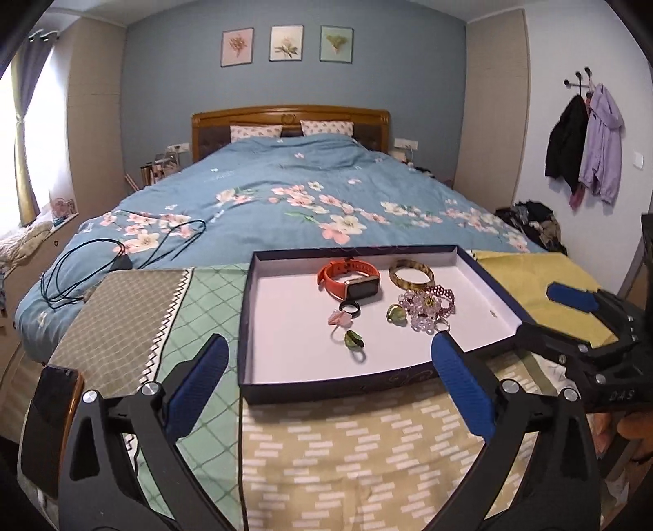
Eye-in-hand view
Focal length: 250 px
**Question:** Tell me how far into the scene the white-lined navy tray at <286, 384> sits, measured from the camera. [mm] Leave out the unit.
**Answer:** 154

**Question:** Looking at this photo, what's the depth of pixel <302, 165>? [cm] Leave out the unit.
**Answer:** 130.4

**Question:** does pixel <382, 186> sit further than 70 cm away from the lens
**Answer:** Yes.

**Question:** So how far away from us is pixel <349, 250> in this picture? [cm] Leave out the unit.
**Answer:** 32.9

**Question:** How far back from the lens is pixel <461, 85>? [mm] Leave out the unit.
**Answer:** 1901

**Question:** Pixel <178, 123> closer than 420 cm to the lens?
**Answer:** Yes.

